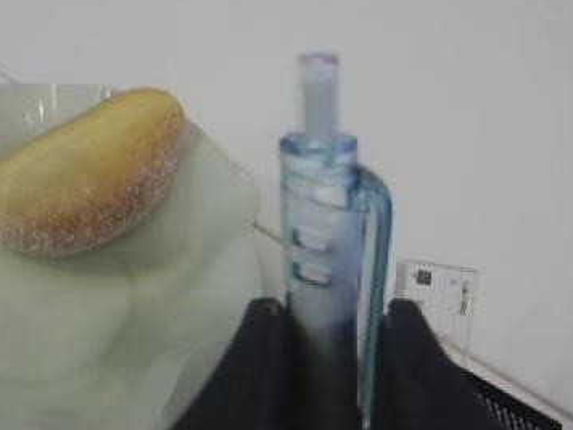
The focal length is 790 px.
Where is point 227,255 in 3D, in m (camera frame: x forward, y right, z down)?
(0.399, -0.029, 0.020)

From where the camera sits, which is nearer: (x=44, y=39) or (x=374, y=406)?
(x=374, y=406)

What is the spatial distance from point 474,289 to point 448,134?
0.138 meters

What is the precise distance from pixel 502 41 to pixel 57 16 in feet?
1.171

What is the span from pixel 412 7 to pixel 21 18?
0.316m

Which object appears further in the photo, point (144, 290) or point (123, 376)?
point (144, 290)

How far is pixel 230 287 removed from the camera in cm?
39.3

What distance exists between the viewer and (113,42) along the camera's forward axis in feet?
1.929

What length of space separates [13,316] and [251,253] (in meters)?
0.128

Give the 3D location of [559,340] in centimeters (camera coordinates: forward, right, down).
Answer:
(43.9, 15.2, 7.0)

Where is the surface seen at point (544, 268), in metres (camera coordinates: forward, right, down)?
(0.476, 0.157, 0.032)

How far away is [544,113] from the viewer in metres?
0.583

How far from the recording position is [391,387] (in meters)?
0.092

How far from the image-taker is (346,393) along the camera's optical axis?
113mm

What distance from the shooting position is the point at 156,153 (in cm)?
41.1

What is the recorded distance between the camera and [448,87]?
1.944ft

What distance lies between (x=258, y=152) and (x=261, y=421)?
0.442 metres

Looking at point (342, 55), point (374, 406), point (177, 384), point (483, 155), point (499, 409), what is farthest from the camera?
point (342, 55)

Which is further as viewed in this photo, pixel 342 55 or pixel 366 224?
pixel 342 55

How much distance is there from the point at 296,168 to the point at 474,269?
0.382m

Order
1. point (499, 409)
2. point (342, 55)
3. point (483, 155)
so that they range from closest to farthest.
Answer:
point (499, 409)
point (483, 155)
point (342, 55)

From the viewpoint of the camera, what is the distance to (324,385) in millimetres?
112

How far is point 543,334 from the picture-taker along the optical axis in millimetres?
442
